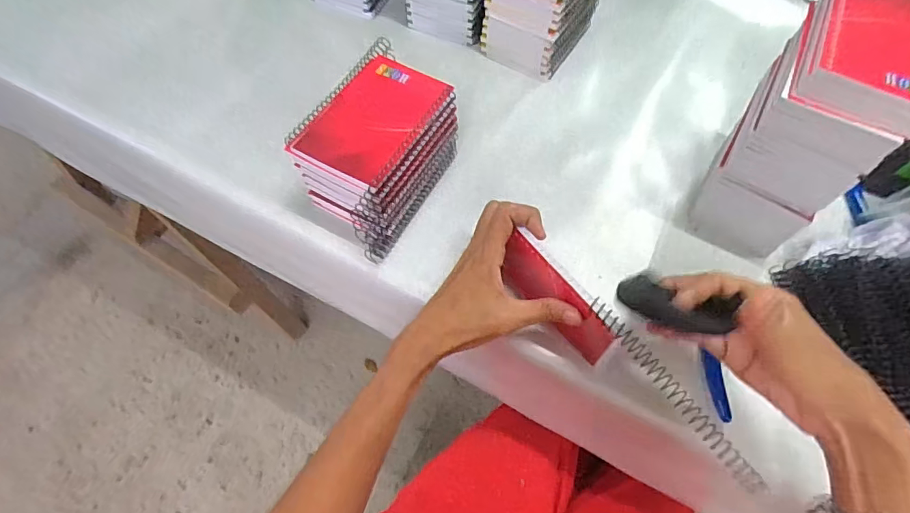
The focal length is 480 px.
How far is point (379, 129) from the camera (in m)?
0.414
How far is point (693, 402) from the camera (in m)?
0.312
